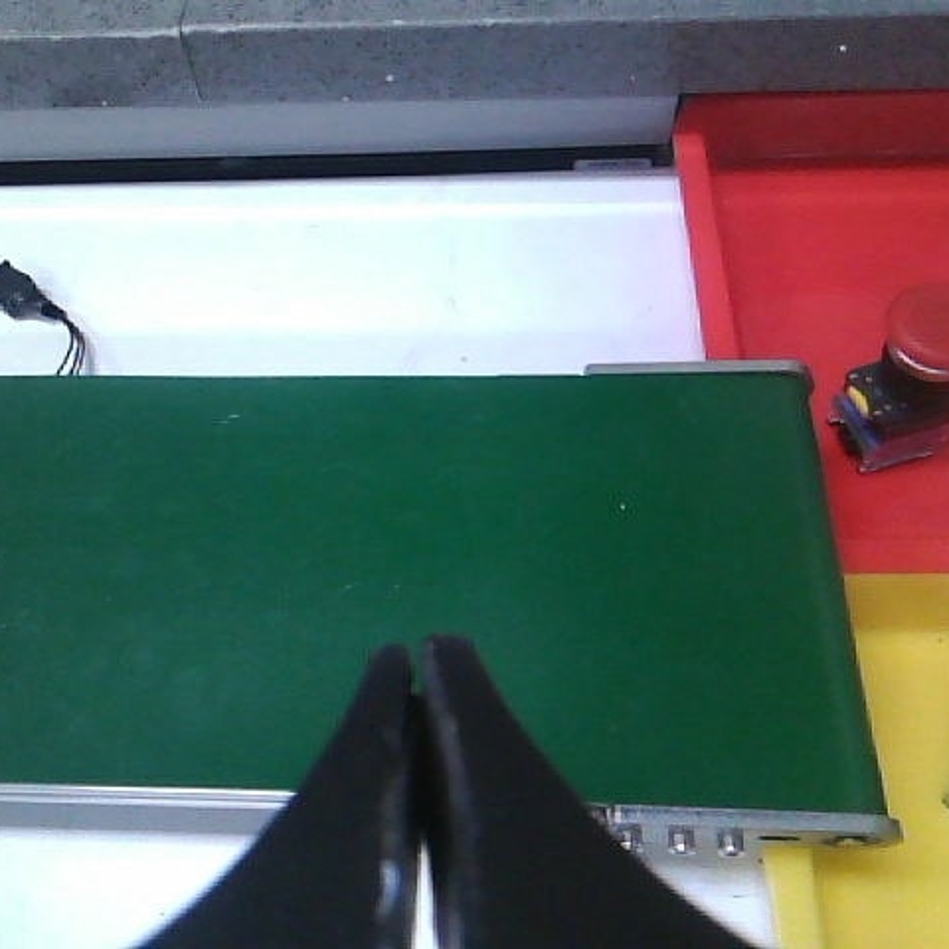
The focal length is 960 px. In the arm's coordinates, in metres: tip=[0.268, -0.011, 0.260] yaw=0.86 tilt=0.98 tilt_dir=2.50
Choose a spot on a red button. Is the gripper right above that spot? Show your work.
Red button: pixel (942, 325)
Going straight down, the gripper lands at: (503, 945)
Error right in the image ≈ 0.164 m
Error up in the image ≈ 0.180 m
Image right, in the arm's axes = (cos(yaw), sin(yaw)) = (cos(0.86), sin(0.86)) = (0.652, 0.758)
Image up, in the arm's axes = (-sin(yaw), cos(yaw)) = (-0.758, 0.652)
Move = error right · image right + error up · image up = 0.164 · (0.652, 0.758) + 0.180 · (-0.758, 0.652) = (-0.030, 0.242) m
New position = tip + move = (0.268, -0.011) + (-0.030, 0.242) = (0.238, 0.231) m
Length of the move = √((-0.030)² + 0.242²) = 0.244 m
Lined up (within 0.02 m)? 0.244 ≥ 0.02, so no
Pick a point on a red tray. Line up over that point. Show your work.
Red tray: pixel (827, 202)
Going straight down, the gripper lands at: (503, 945)
Error right in the image ≈ 0.174 m
Error up in the image ≈ 0.313 m
Image right, in the arm's axes = (cos(yaw), sin(yaw)) = (cos(0.86), sin(0.86)) = (0.652, 0.758)
Image up, in the arm's axes = (-sin(yaw), cos(yaw)) = (-0.758, 0.652)
Move = error right · image right + error up · image up = 0.174 · (0.652, 0.758) + 0.313 · (-0.758, 0.652) = (-0.124, 0.336) m
New position = tip + move = (0.268, -0.011) + (-0.124, 0.336) = (0.144, 0.325) m
Length of the move = √((-0.124)² + 0.336²) = 0.358 m
Lined up before moving (within 0.02 m)? 0.358 ≥ 0.02, so no
